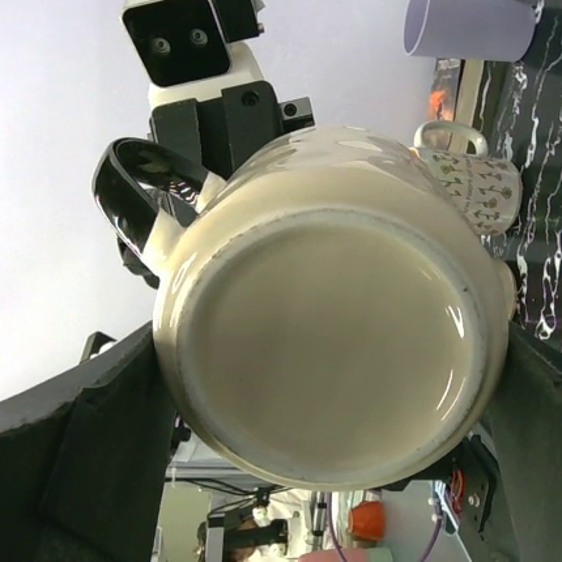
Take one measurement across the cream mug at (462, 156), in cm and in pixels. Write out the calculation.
True size: about 14.6 cm
Endpoints: (434, 120), (513, 221)
Size in pixels = sqrt((513 - 434)^2 + (221 - 120)^2) = 128 px
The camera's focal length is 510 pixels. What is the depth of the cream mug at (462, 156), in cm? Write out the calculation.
Depth = focal length * true size / size in pixels = 510 * 14.6 / 128 = 58.2 cm
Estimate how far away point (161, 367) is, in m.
0.11
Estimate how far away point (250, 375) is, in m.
0.09
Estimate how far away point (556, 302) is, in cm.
47.3
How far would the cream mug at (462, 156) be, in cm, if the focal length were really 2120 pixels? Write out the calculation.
Depth = focal length * true size / size in pixels = 2120 * 14.6 / 128 = 241.8 cm
